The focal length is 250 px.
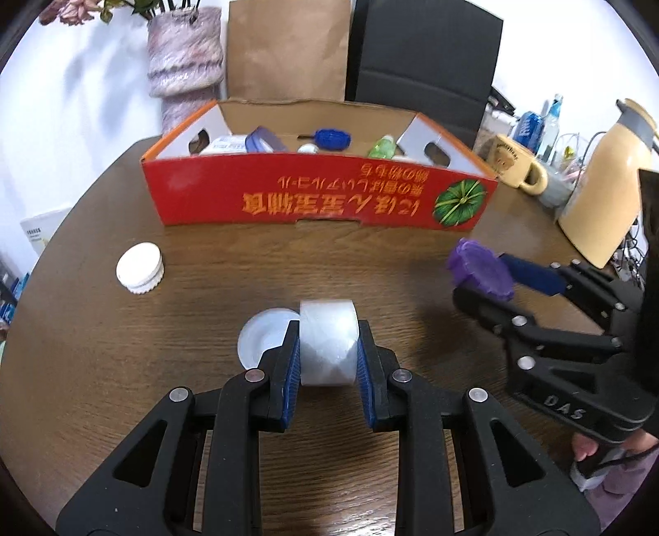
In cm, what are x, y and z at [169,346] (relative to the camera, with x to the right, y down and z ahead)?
(-9.9, 5.3, 13.1)

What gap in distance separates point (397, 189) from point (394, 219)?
0.034 meters

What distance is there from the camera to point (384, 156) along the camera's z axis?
0.924ft

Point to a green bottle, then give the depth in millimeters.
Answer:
(381, 146), 298 millimeters

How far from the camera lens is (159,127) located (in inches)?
15.28

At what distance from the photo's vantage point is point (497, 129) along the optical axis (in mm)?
381

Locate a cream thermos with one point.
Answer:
(609, 186)

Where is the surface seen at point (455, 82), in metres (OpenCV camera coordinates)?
(0.219, -0.305, 0.311)

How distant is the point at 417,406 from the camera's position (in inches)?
2.44

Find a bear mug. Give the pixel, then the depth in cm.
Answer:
(515, 168), 35.5 cm

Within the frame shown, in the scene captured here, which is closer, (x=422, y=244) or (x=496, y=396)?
(x=496, y=396)

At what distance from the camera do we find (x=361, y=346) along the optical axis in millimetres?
101

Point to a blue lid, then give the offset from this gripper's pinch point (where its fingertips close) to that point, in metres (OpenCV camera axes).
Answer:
(331, 138), offset (0.006, -0.206, 0.196)

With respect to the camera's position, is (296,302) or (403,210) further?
(403,210)

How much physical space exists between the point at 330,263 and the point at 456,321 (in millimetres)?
106

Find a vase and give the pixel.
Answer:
(185, 57)

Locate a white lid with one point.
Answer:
(139, 268)

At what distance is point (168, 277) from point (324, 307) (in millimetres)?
129

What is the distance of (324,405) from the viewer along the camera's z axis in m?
0.122

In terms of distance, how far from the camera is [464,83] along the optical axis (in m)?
0.311

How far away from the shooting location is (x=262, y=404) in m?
0.068

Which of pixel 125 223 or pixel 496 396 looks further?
pixel 125 223

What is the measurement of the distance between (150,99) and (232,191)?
1.371 feet
